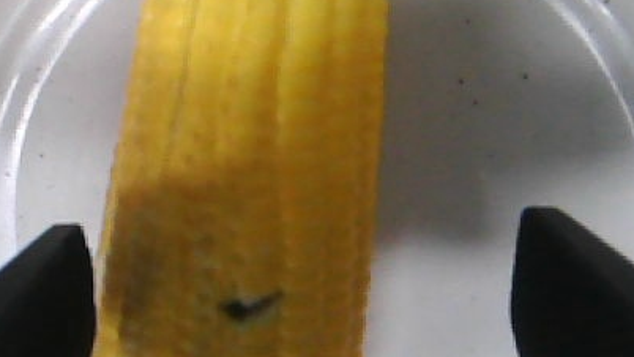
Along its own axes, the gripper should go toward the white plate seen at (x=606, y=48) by 6.4 cm to the right and 1.7 cm up.
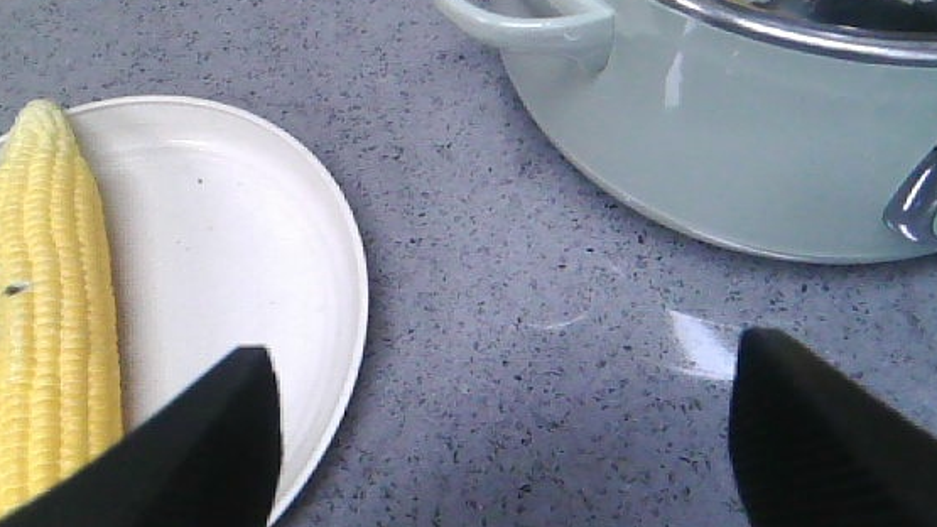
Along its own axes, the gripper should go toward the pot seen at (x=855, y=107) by 9.3 cm to the right and 1.0 cm up.
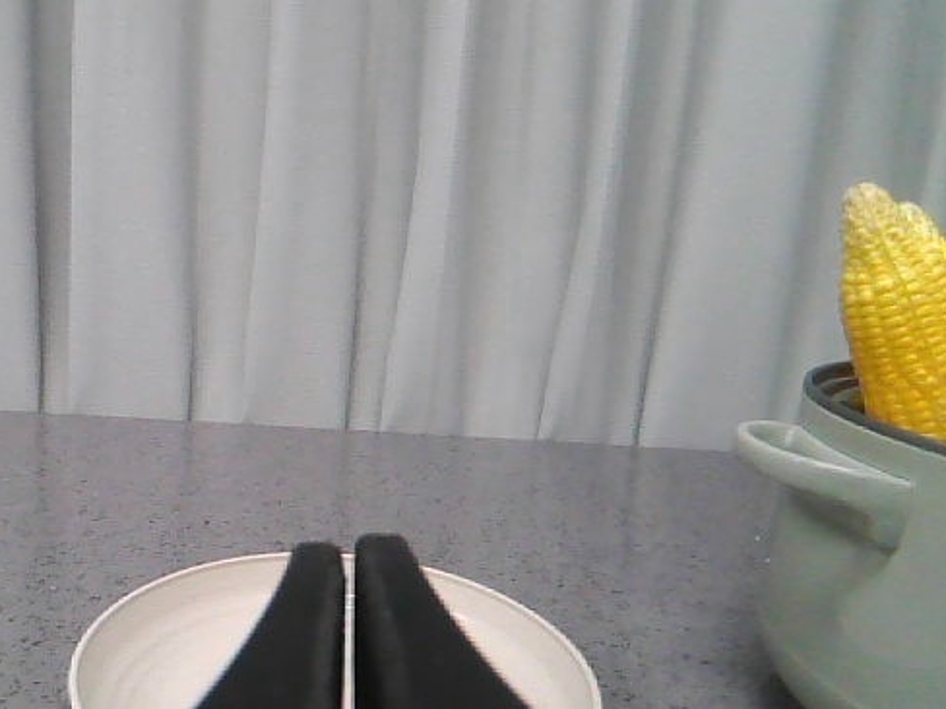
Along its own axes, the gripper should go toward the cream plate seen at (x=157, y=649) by 7.2 cm to the left and 18.2 cm down.
